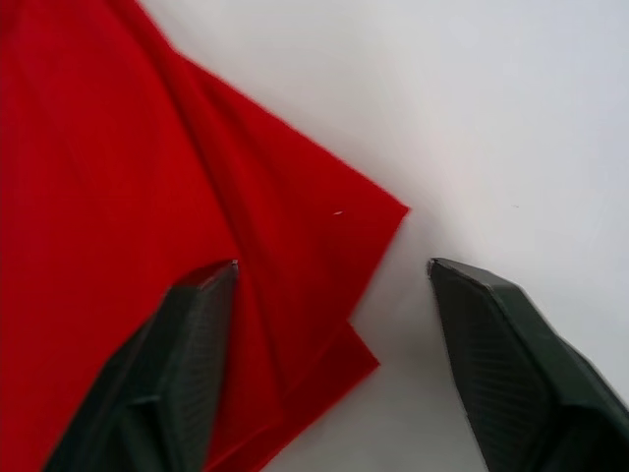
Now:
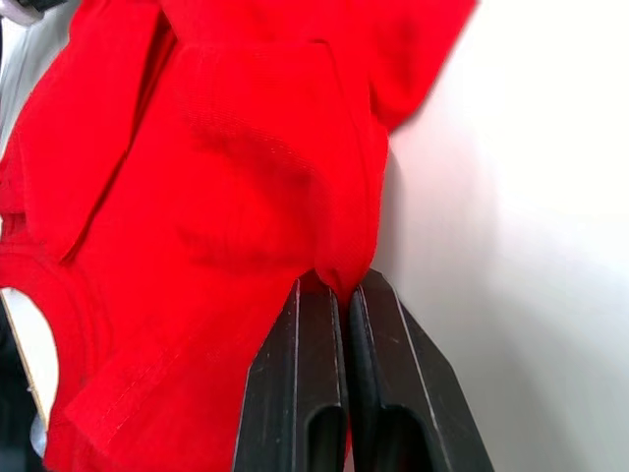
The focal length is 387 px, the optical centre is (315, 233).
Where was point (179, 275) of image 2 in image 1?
out of view
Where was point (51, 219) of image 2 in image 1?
out of view
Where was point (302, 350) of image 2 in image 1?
on the gripper
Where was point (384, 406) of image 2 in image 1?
on the gripper
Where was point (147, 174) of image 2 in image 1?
out of view
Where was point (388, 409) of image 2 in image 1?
on the gripper
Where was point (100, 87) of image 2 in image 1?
out of view
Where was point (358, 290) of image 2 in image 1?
on the gripper
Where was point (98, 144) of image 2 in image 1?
out of view
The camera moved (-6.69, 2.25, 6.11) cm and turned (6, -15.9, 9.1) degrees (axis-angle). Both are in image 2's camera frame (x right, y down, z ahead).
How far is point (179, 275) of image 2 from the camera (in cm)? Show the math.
Match in image 1: out of view, so can't triangulate
Depth ≈ 13.3 cm
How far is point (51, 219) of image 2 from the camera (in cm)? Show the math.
Match in image 1: out of view, so can't triangulate
Depth ≈ 17.2 cm
